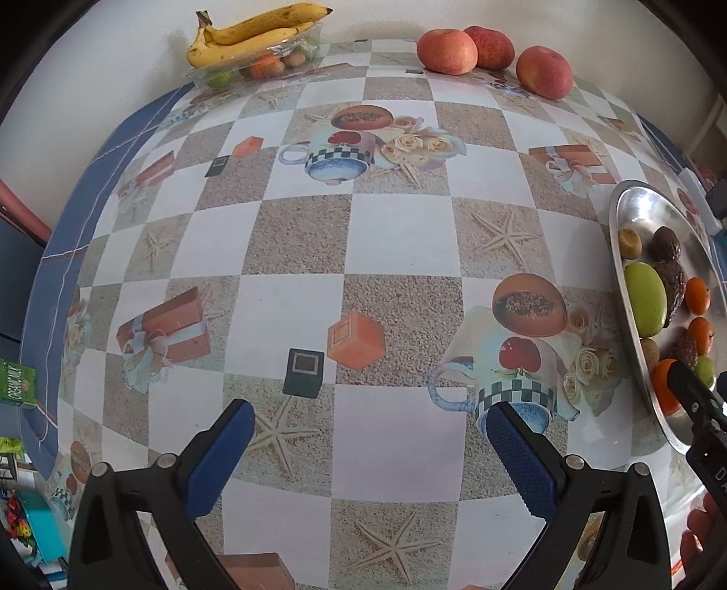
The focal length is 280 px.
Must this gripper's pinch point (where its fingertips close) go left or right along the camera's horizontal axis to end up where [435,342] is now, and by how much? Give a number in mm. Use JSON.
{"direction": "right", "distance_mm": 35}

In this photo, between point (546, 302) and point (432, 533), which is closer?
point (432, 533)

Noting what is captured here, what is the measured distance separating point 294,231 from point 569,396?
7.72 inches

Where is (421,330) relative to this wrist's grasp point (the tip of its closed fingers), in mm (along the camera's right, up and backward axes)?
(28, 29, -13)

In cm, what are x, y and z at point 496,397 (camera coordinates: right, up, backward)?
(6.7, -4.1, -13.0)

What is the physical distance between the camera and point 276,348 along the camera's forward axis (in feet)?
0.477

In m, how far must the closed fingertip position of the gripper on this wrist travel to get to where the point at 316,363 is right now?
0.031

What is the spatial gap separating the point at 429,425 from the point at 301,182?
0.178 meters

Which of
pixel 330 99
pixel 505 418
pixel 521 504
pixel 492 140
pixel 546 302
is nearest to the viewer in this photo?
pixel 505 418

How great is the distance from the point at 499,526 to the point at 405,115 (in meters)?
0.306

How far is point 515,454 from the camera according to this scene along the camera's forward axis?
78mm

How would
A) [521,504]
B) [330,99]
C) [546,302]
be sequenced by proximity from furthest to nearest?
[330,99] → [546,302] → [521,504]

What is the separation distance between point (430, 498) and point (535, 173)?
0.778 ft

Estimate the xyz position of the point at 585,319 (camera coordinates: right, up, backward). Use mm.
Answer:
(139, 0, -139)

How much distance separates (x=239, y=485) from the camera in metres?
0.124

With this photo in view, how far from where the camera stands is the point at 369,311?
0.148m

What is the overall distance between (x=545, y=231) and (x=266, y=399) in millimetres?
206

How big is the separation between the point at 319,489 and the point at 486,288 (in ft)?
0.465

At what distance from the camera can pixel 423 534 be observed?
0.112 metres

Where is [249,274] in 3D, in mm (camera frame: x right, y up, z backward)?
(-74, 28, -160)

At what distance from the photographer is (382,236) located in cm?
16.2

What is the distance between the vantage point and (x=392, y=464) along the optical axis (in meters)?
0.125

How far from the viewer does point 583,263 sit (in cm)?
14.9

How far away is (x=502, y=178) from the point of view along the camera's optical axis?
17.1 cm

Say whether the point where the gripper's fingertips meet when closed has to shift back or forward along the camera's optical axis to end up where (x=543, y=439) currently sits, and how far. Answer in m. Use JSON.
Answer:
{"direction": "back", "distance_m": 0.057}

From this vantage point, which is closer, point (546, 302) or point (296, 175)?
point (546, 302)

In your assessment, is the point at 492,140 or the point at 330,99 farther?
the point at 330,99
